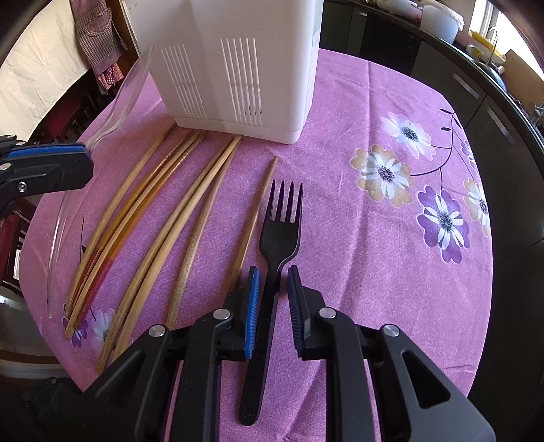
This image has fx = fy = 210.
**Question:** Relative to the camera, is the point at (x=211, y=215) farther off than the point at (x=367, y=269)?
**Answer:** yes

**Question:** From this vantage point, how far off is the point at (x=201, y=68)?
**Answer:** 114 mm

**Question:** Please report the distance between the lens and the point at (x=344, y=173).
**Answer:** 160 mm

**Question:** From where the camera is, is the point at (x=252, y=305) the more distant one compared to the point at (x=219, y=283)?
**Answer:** no

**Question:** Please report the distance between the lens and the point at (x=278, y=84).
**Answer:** 116 mm

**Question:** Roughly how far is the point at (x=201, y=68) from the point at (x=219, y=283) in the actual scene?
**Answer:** 152 mm

